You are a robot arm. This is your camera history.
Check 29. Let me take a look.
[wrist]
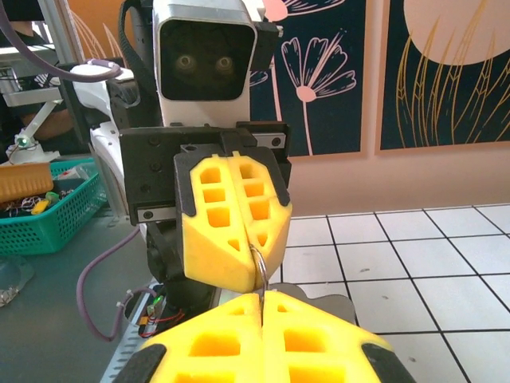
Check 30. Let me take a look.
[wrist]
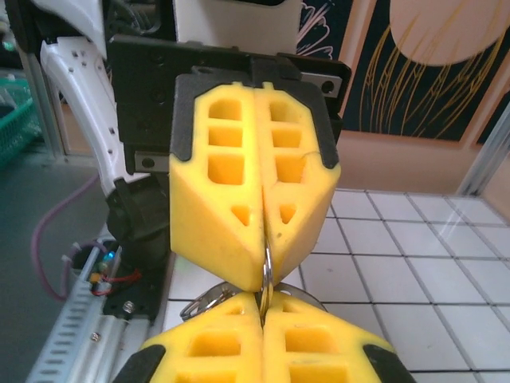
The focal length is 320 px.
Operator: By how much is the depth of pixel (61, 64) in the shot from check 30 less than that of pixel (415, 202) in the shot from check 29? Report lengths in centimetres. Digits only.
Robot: 35.9
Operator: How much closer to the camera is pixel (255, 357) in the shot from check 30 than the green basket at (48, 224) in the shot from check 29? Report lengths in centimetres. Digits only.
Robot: 55.0
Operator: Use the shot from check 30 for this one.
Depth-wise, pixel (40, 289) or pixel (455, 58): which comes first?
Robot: pixel (40, 289)
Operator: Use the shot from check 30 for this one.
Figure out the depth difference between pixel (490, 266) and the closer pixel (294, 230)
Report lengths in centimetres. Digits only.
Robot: 48.6
